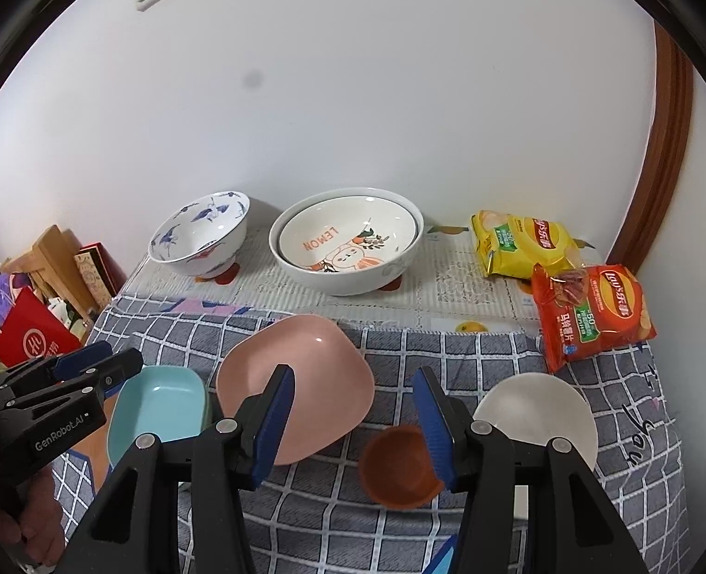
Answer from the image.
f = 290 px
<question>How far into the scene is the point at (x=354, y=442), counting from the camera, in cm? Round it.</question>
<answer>23 centimeters.</answer>
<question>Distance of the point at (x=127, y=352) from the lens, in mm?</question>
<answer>146 millimeters.</answer>
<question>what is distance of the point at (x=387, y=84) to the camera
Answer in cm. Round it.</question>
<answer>31 centimeters.</answer>
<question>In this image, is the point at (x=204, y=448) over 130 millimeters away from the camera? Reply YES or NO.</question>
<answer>NO.</answer>
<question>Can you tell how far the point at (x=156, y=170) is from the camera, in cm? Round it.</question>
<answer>42 centimeters.</answer>
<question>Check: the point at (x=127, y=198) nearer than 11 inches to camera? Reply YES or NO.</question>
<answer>NO.</answer>
